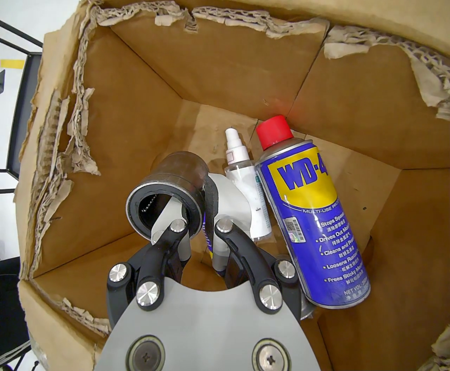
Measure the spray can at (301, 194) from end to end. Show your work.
Physical size ≈ 20.4 cm
Endpoints: (272, 118), (345, 307)
Size in the image = √((345 − 272)² + (307 − 118)²) = 203 px
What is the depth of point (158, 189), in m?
0.097
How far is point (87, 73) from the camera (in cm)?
12.1
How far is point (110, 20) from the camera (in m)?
0.107
